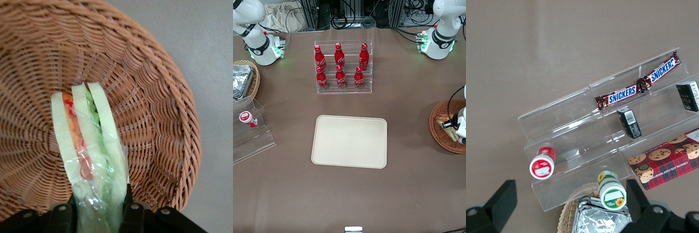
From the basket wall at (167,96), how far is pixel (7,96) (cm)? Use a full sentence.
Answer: The 3D distance between the basket wall at (167,96) and pixel (7,96) comes to 17.1 cm.
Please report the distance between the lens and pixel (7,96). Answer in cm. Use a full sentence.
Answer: From where the picture was taken, pixel (7,96) is about 21.4 cm away.
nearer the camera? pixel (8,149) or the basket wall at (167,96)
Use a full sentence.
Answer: When pixel (8,149) and the basket wall at (167,96) are compared by distance to the camera, the closer is the basket wall at (167,96).
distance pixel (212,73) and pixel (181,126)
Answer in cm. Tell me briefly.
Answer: Straight-line distance, pixel (212,73) to pixel (181,126): 7.9 cm.
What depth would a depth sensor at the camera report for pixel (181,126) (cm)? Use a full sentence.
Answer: Relative to the camera, pixel (181,126) sits at a depth of 16.9 cm.
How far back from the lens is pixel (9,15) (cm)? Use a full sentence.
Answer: Pixel (9,15) has a depth from the camera of 16.4 cm.
